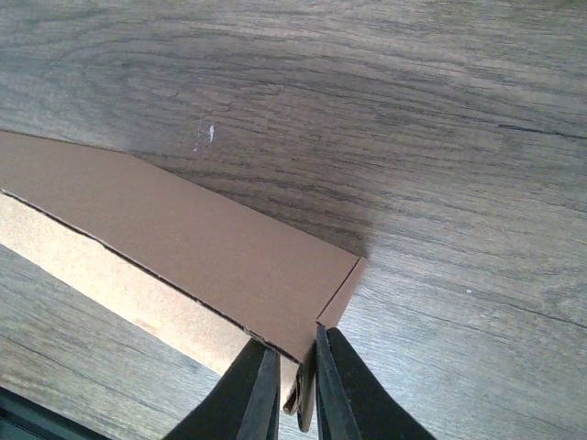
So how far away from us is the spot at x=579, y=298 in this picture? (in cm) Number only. 20.3
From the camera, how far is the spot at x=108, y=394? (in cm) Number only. 29.1
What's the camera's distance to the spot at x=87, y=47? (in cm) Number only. 28.9
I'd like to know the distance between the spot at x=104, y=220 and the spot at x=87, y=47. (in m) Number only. 0.227
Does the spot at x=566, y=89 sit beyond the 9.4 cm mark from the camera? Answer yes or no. Yes.
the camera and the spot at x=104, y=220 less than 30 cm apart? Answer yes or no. Yes.
